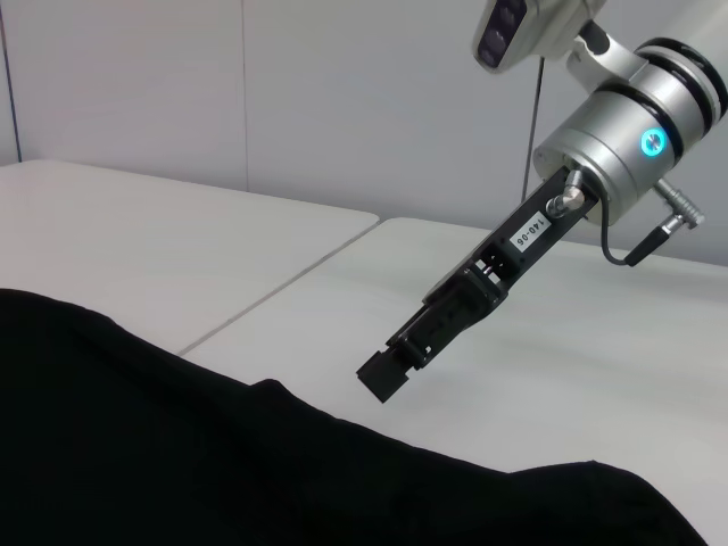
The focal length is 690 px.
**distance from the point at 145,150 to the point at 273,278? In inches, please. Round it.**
Approximately 18in.

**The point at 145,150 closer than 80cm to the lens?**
no

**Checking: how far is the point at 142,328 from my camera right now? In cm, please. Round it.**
I'd say 57cm.

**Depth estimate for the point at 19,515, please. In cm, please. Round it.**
Around 36cm.

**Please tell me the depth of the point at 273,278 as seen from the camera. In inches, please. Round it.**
Looks like 27in.

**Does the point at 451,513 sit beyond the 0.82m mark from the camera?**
no

